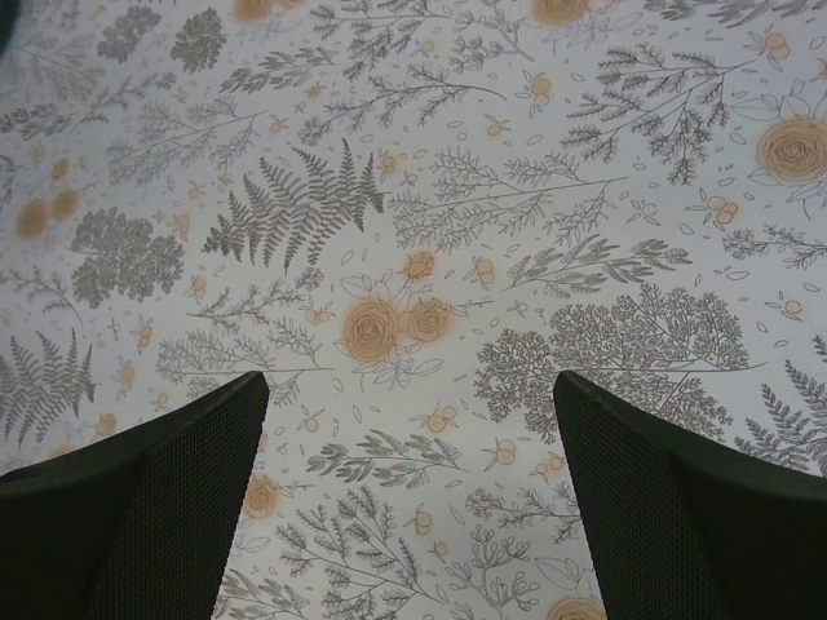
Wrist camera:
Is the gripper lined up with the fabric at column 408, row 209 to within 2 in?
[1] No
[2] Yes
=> [1] No
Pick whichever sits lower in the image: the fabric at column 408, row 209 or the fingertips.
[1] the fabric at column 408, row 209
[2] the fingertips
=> [2] the fingertips
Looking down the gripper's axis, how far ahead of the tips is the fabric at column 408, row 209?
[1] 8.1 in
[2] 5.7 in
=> [1] 8.1 in
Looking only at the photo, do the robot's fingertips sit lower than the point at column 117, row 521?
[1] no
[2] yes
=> [1] no
